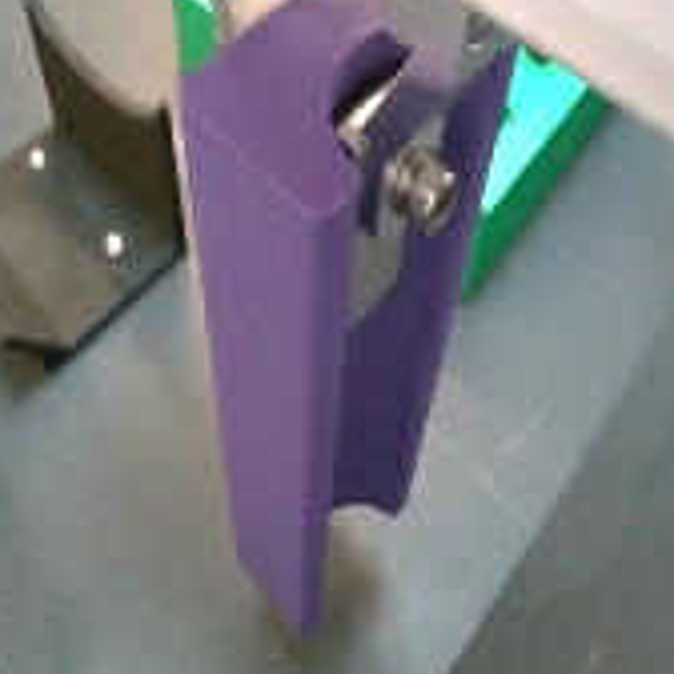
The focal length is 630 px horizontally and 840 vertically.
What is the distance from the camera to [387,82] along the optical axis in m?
0.132

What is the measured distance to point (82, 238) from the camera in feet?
1.106

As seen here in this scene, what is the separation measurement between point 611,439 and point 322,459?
7.27 inches

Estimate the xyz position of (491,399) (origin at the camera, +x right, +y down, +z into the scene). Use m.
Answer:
(0.075, 0.023, 0.313)

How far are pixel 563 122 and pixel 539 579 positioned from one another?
0.616ft

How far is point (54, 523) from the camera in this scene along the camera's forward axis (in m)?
0.266

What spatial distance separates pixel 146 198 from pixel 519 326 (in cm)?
20.6

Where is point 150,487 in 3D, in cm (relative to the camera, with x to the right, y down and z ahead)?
(-8.5, 5.2, 27.8)

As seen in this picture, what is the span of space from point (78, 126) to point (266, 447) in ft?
0.859

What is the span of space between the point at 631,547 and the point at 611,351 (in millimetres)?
115

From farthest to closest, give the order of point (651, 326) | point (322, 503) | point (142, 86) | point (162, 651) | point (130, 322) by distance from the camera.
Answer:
point (142, 86)
point (651, 326)
point (130, 322)
point (162, 651)
point (322, 503)

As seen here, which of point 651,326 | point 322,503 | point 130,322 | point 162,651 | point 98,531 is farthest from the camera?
point 651,326

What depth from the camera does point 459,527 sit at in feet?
0.918

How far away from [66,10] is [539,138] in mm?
344

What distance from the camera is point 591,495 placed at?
0.880 ft

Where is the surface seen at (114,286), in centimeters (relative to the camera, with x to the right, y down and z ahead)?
(-11.8, -2.0, 32.3)

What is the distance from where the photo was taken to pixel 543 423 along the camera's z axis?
308 mm

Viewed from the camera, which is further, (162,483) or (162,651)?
(162,483)

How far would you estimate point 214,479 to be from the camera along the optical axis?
28.2 cm

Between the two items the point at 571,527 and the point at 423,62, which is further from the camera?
the point at 571,527

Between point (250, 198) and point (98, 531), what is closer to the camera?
point (250, 198)

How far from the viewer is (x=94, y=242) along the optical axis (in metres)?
0.336

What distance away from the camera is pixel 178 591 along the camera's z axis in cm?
25.6
